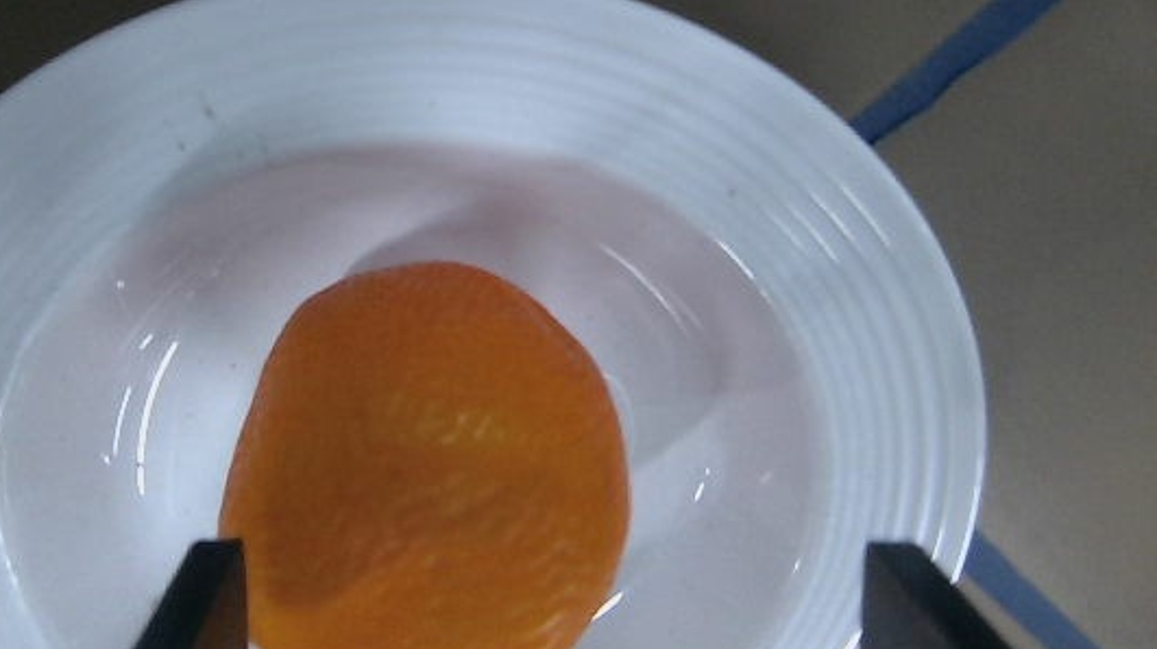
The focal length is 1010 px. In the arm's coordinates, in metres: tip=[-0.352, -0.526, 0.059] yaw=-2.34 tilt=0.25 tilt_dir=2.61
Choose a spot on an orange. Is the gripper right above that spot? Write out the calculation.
Orange: pixel (428, 495)
Where the gripper would land: (543, 573)
Gap right in the picture: about -0.017 m
Gap up in the picture: about 0.021 m
Picture right, in the arm's axes = (cos(yaw), sin(yaw)) = (cos(-2.34), sin(-2.34)) = (-0.696, -0.718)
Picture up, in the arm's axes = (-sin(yaw), cos(yaw)) = (0.718, -0.696)
Move = gap right * picture right + gap up * picture up = -0.017 * (-0.696, -0.718) + 0.021 * (0.718, -0.696) = (0.027, -0.002) m
New position = tip + move = (-0.352, -0.526) + (0.027, -0.002) = (-0.325, -0.528) m
Length of the move = sqrt(0.027^2 + (-0.002)^2) = 0.027 m
Lined up (within 0.02 m)? 0.027 >= 0.02, so no
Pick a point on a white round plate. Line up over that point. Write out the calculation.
White round plate: pixel (70, 303)
Where the gripper would land: (543, 573)
Gap right in the picture: about -0.081 m
Gap up in the picture: about 0.033 m
Picture right, in the arm's axes = (cos(yaw), sin(yaw)) = (cos(-2.34), sin(-2.34)) = (-0.696, -0.718)
Picture up, in the arm's axes = (-sin(yaw), cos(yaw)) = (0.718, -0.696)
Move = gap right * picture right + gap up * picture up = -0.081 * (-0.696, -0.718) + 0.033 * (0.718, -0.696) = (0.080, 0.035) m
New position = tip + move = (-0.352, -0.526) + (0.080, 0.035) = (-0.272, -0.491) m
Length of the move = sqrt(0.080^2 + 0.035^2) = 0.087 m
Already lined up (within 0.02 m)? 0.087 >= 0.02, so no
